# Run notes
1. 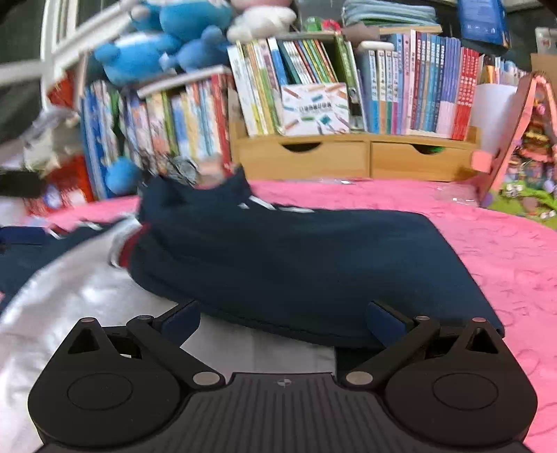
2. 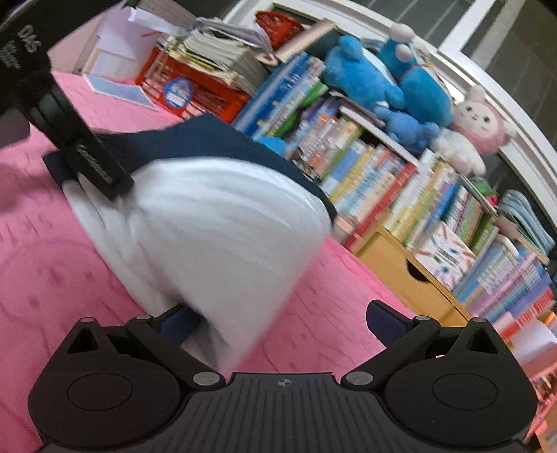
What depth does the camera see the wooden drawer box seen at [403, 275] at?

47.2 centimeters.

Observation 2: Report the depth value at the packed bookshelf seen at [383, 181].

49.4 centimeters.

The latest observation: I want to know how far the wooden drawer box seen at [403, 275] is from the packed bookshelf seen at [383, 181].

19.2 centimeters.

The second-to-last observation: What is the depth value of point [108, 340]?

6.4 centimeters.

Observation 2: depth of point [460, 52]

44.7 centimeters.

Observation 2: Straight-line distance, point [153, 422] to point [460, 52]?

85.9 centimeters.

